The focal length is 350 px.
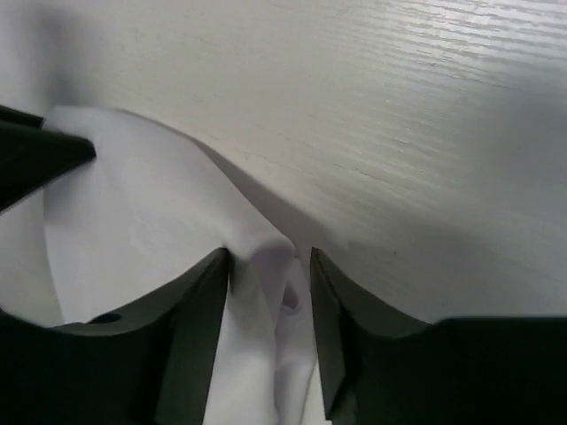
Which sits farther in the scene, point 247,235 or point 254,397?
point 254,397

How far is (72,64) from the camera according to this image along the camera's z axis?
23.7 cm

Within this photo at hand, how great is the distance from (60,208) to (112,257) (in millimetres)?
57

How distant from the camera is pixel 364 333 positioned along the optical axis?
6.1cm

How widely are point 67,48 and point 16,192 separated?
0.342 feet

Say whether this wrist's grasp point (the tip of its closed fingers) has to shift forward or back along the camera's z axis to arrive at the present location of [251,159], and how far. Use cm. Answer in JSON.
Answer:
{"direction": "forward", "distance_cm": 3.0}

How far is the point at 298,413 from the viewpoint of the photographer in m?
0.206

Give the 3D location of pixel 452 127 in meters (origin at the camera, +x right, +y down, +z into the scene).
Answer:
(0.062, -0.033, 0.126)

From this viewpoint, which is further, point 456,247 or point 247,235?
point 247,235

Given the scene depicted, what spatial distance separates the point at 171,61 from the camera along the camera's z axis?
188 millimetres

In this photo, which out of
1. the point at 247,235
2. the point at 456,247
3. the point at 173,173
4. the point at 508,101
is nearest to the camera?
the point at 508,101

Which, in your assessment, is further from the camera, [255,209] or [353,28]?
[255,209]

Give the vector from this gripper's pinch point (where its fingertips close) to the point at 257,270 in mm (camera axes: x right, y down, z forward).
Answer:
(-6, 8, 13)

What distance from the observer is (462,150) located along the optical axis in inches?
5.00

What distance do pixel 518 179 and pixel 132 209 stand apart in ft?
0.657

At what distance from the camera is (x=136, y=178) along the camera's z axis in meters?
0.203

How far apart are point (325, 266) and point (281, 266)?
5.3 cm

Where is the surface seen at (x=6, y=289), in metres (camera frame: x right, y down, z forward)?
(-0.379, 0.099, 0.469)

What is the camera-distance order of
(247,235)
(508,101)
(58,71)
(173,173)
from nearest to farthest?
(508,101) → (247,235) → (173,173) → (58,71)

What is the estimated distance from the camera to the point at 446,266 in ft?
0.470

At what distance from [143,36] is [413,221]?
175 millimetres

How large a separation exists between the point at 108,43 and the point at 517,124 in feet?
0.731

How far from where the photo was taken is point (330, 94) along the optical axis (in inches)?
5.78

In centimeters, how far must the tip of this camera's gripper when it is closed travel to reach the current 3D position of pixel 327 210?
3.7

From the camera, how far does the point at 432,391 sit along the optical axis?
3.6 centimetres

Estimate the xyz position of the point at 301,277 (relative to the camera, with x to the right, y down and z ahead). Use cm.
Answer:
(0.9, 3.1, 18.3)

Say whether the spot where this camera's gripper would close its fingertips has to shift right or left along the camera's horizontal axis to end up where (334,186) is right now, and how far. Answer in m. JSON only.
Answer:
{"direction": "right", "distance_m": 0.030}
